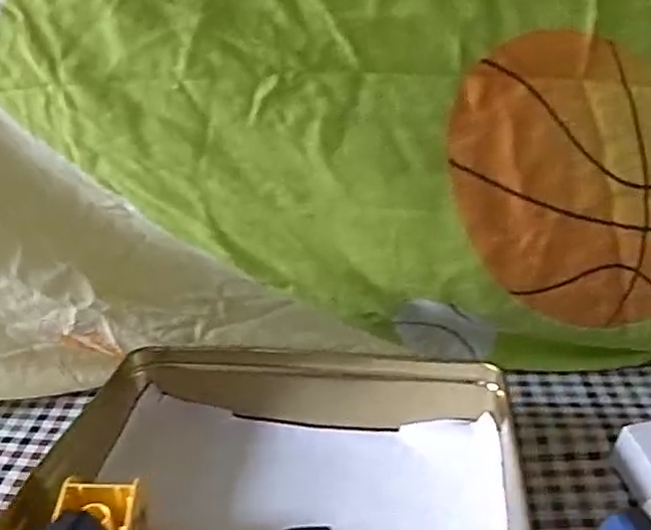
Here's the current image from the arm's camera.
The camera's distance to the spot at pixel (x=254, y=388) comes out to 0.321 metres.
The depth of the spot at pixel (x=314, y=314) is 0.343 metres.
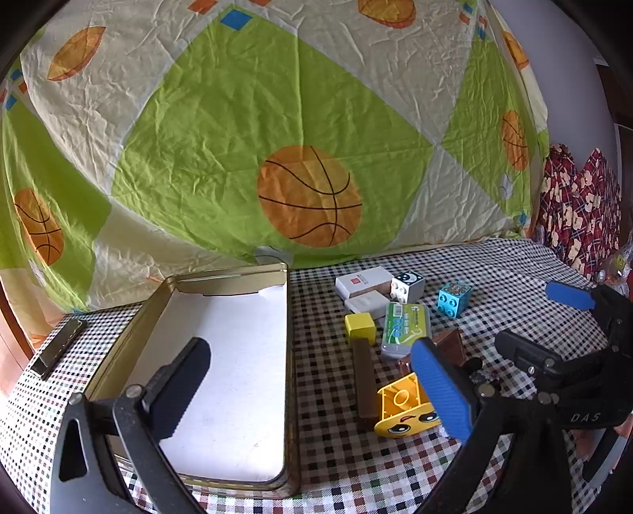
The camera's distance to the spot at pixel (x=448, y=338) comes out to 0.188 metres.
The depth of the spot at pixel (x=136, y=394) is 0.060 metres.
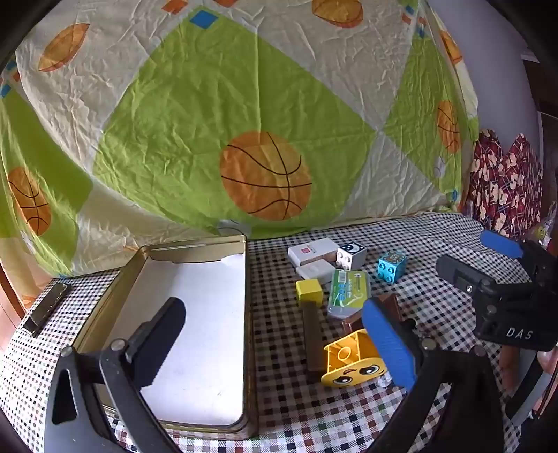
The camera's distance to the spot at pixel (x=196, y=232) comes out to 0.380 metres.
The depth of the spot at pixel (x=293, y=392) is 0.154 metres.
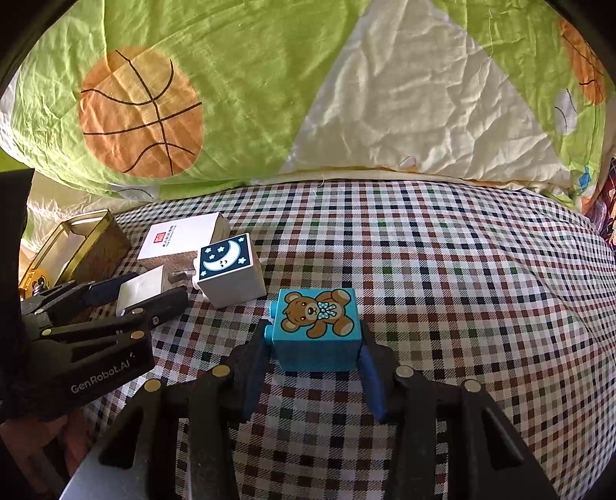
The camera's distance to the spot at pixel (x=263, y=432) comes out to 0.097 metres.
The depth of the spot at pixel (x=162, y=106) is 0.141 metres.
